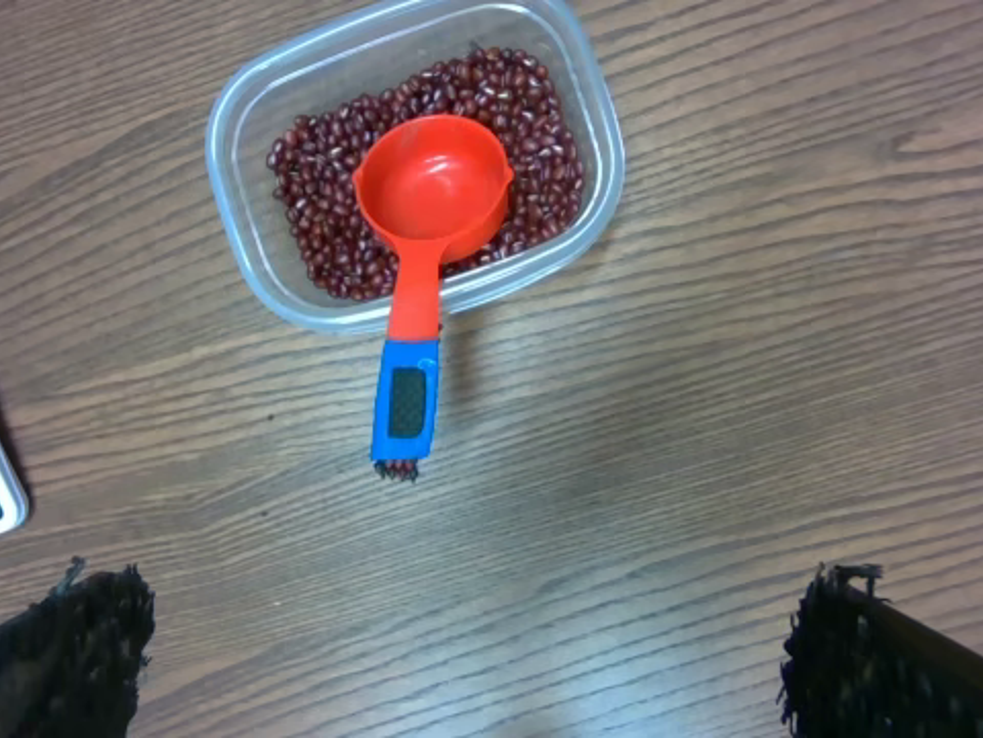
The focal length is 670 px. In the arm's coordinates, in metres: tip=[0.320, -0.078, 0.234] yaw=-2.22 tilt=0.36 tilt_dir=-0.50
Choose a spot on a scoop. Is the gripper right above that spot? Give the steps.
Scoop: at (431, 177)
Going straight down, the gripper lands at: (506, 401)
Error right in the picture: about -0.034 m
Error up in the picture: about 0.104 m
Picture right, in the arm's axes = (cos(yaw), sin(yaw)) = (cos(-2.22), sin(-2.22)) = (-0.605, -0.797)
Picture up, in the arm's axes = (-sin(yaw), cos(yaw)) = (0.797, -0.605)
Move = error right * picture right + error up * picture up = -0.034 * (-0.605, -0.797) + 0.104 * (0.797, -0.605) = (0.103, -0.036) m
Target = tip + move = (0.320, -0.078) + (0.103, -0.036) = (0.423, -0.114) m
Length of the move = sqrt(0.103^2 + (-0.036)^2) = 0.109 m
Lined up (within 0.02 m)? 0.109 >= 0.02, so no
